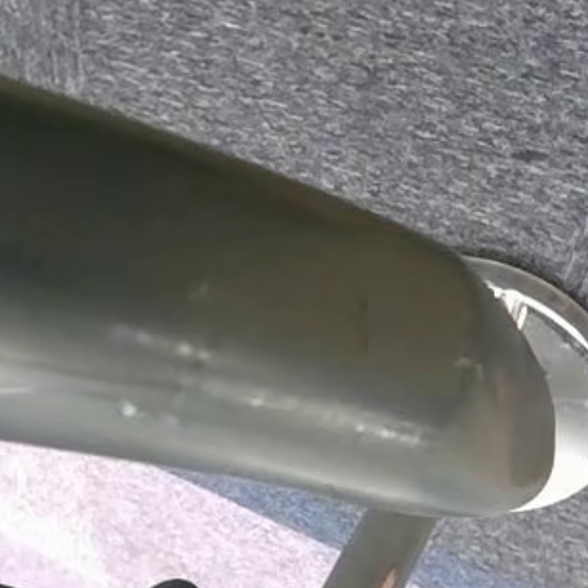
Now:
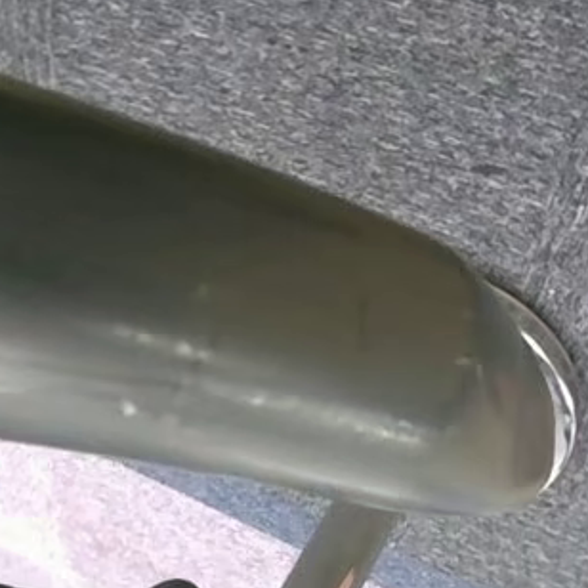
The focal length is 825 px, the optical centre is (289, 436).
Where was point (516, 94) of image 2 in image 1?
[558, 76]
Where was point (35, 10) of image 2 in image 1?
[63, 7]
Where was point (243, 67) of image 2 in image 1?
[275, 58]
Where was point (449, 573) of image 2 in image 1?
[488, 571]
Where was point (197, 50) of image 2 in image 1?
[227, 42]
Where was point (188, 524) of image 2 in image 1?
[221, 524]
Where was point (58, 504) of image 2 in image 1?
[90, 506]
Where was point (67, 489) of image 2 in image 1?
[99, 491]
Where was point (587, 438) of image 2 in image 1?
out of view
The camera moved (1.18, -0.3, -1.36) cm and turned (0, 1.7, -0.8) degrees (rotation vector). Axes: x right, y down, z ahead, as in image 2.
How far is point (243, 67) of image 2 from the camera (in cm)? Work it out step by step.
Same point in image 1: (275, 58)
Lens distortion: small
Without the rotation = (275, 58) rotated by (0, -1.7, 0.8) degrees = (256, 57)
Shift in x = 256 - 243 = 13 px
Pixels from centre = 256 - 289 = -33 px
Depth = (focal length * move right - pixels from centre * move ahead) / shift = (825 * 1.18 - (-33) * (-1.36)) / 13 = (973.5 - 44.88) / 13 = 928.62 / 13 = 71.4 cm
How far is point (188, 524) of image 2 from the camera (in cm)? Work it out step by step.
Same point in image 1: (221, 524)
Lens distortion: small
Without the rotation = (221, 524) rotated by (0, -1.7, 0.8) degrees = (195, 523)
Shift in x = 195 - 188 = 7 px, too small to triangulate
Estimated depth ~ 126.9 cm
